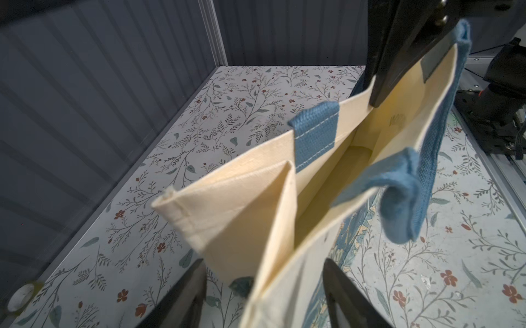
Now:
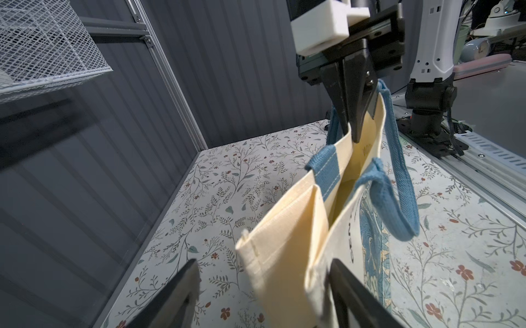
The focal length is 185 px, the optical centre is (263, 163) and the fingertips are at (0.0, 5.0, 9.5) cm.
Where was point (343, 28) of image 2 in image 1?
out of view
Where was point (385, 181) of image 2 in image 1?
[412, 193]
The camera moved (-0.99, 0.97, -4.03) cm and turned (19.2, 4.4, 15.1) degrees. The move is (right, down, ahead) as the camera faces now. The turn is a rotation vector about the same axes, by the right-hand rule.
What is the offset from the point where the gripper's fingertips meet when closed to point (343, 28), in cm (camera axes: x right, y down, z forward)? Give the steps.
Same point in image 1: out of view, so can't triangulate
Estimated depth ≈ 12.2 cm
Right of the camera ≈ 5.3 cm
Down from the camera ≈ -8.3 cm
Offset = (right, down, depth) − fingertips = (5.3, -8.3, 12.2) − (0.0, 5.0, 9.5) = (5.3, -13.3, 2.7) cm
Would closing now pinch that exact spot? no
